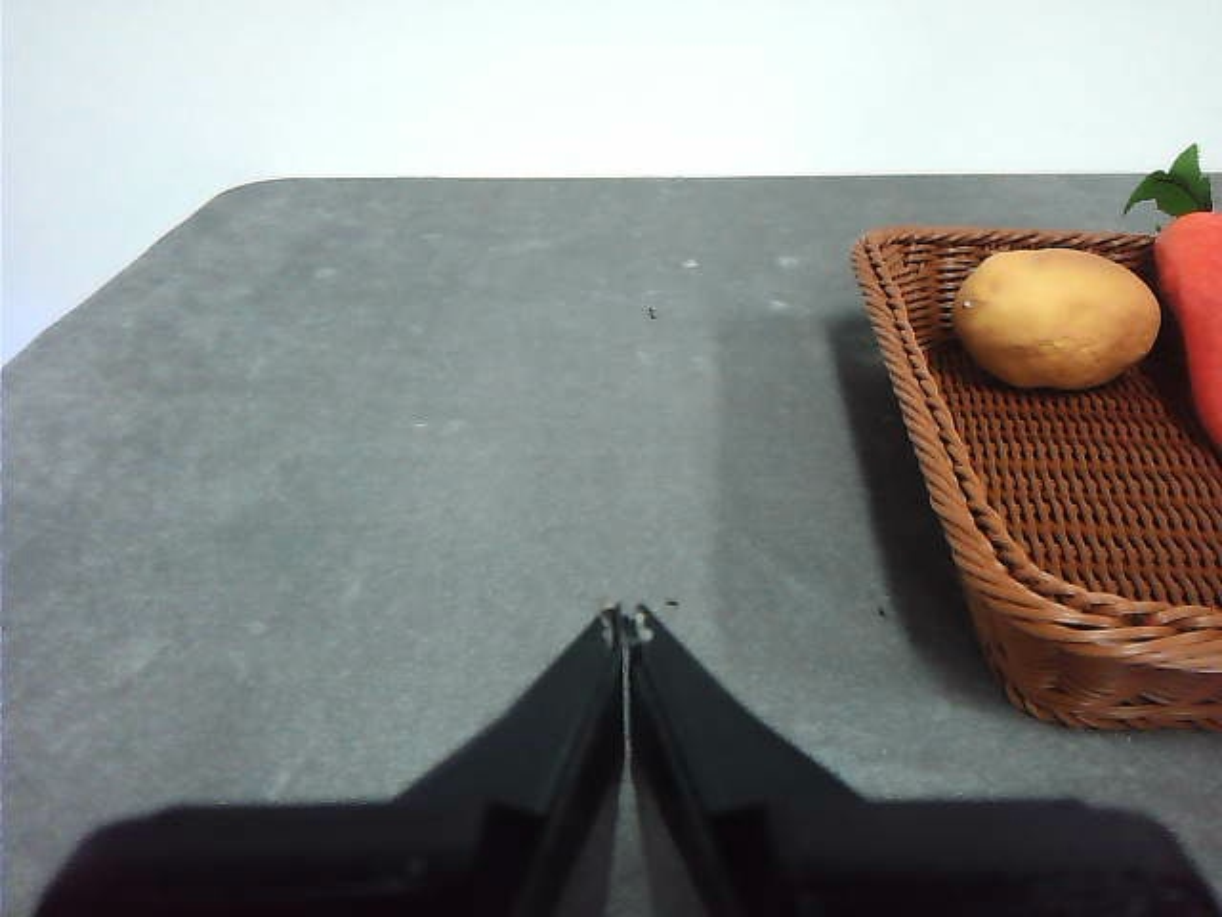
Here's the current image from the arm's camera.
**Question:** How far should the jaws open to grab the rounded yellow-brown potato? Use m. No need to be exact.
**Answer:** 0.06

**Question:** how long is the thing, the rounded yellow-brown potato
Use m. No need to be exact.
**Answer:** 0.09

